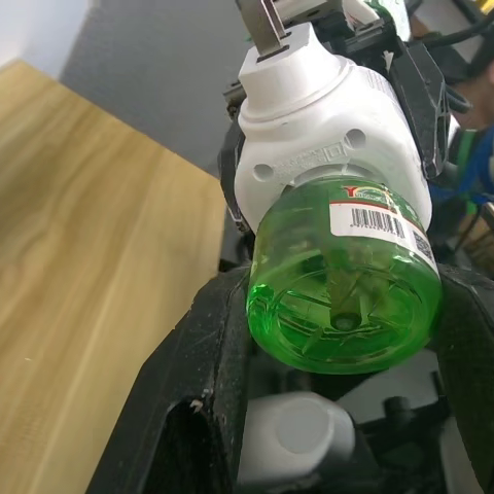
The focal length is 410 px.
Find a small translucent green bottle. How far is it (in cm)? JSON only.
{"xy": [344, 297], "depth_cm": 8.2}
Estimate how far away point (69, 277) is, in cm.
33.4
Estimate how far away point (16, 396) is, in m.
0.257
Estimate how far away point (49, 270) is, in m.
0.327
